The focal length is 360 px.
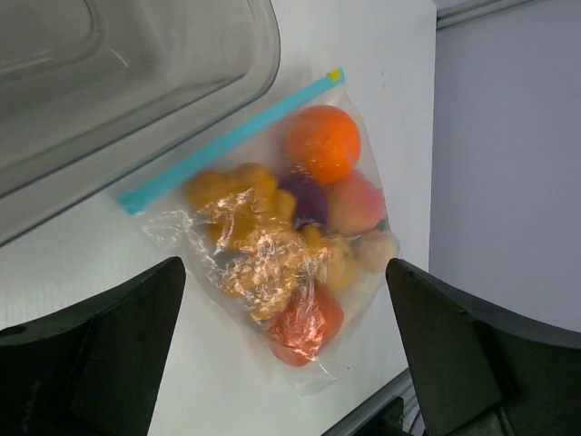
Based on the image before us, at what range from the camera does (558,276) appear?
64.1 centimetres

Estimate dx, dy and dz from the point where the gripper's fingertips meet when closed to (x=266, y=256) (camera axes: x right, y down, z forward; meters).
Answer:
(-0.019, 0.010, 0.144)

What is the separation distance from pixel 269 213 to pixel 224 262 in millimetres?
53

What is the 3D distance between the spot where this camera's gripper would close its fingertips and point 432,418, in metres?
0.074

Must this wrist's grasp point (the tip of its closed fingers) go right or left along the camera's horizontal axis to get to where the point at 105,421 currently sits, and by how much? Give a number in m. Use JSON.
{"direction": "left", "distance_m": 0.043}

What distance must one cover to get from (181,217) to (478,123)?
67.7cm

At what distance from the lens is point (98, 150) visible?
16.1 centimetres

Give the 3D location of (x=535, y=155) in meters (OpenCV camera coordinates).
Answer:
(0.461, -0.124, 0.663)

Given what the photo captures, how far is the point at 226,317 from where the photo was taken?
1.056 ft

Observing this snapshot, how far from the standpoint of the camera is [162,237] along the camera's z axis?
0.272m

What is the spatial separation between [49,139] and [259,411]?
30.6cm

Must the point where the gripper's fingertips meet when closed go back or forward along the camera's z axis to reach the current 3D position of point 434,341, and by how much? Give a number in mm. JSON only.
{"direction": "back", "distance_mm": 49}

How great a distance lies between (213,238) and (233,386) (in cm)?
15.2

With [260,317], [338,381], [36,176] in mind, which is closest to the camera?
[36,176]

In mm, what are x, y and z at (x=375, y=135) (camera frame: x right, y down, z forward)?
(124, -127, 526)

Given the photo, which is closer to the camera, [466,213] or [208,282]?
[208,282]

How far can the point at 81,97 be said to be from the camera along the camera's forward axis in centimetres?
22.7

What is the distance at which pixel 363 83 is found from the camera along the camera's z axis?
495 millimetres

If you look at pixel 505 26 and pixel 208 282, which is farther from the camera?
pixel 505 26

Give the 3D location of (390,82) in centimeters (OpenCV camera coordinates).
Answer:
(15.7, -22.1, 56.0)

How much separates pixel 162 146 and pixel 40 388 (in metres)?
0.138

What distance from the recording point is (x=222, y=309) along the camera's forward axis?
12.55 inches

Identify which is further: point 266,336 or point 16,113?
point 266,336

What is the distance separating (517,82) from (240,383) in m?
0.733

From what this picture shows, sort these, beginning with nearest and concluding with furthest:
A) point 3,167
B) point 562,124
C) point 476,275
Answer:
1. point 3,167
2. point 562,124
3. point 476,275

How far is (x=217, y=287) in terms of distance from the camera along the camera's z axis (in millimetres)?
309

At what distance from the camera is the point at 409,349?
12.1 cm
